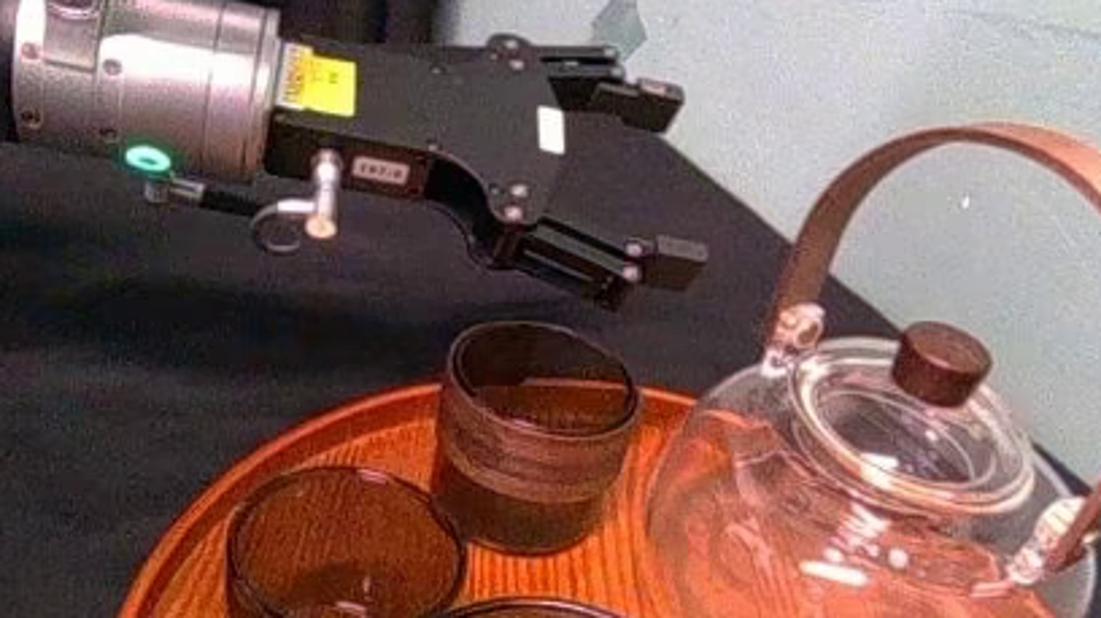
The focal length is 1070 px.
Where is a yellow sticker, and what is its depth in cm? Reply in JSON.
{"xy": [317, 82], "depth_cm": 35.3}
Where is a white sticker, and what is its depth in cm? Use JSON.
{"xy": [551, 122], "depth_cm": 37.2}
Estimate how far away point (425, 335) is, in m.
0.50
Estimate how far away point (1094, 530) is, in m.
0.29
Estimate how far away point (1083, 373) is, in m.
0.51
